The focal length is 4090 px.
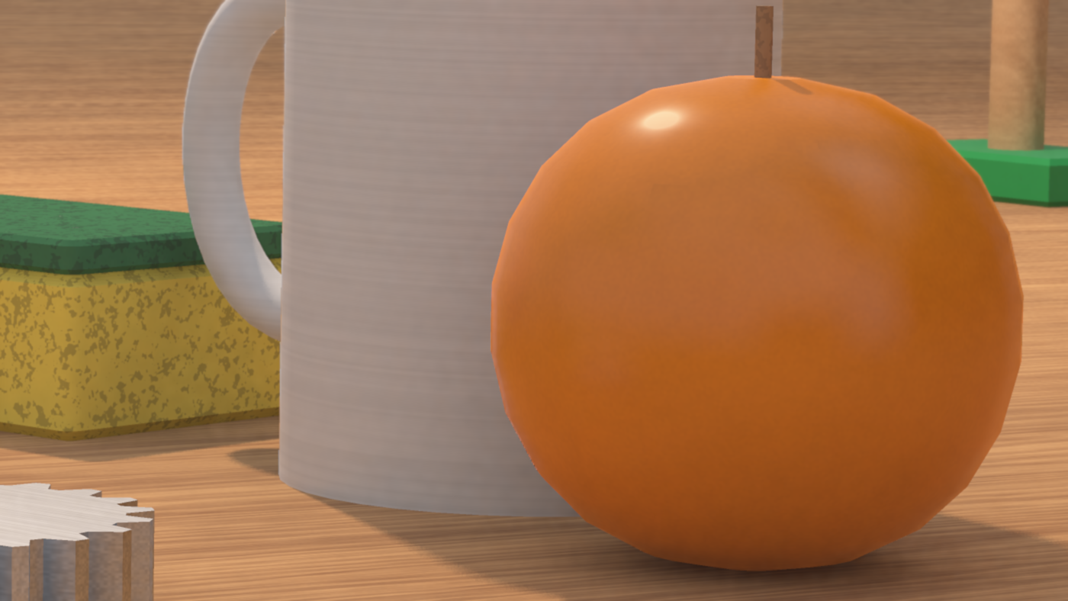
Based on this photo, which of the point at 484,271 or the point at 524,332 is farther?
the point at 484,271

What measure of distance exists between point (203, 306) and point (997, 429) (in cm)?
19.1

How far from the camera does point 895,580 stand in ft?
1.901

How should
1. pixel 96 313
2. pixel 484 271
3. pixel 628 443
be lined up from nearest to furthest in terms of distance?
pixel 628 443, pixel 484 271, pixel 96 313

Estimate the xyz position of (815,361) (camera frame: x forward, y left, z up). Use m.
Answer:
(0.549, -0.038, -0.008)

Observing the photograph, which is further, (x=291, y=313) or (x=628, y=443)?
(x=291, y=313)

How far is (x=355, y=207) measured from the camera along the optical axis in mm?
636

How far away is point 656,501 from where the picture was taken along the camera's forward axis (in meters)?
0.562

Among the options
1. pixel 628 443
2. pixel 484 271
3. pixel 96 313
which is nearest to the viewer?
pixel 628 443

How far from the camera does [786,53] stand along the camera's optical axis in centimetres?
231.7

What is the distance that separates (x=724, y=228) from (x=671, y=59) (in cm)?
8.2

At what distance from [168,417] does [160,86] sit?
44.34 inches

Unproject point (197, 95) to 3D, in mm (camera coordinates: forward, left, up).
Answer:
(704, 58, 35)

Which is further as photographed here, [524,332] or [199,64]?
[199,64]

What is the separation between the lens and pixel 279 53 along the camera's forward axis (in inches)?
86.10

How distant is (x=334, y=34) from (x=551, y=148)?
0.040 meters

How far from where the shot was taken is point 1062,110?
5.854ft

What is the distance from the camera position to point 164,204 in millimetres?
1195

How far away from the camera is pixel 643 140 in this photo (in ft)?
1.852

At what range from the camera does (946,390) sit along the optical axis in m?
0.559

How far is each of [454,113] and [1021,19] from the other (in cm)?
67.9

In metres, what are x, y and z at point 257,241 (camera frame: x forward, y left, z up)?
(0.708, 0.048, 0.010)

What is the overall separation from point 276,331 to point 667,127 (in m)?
0.149
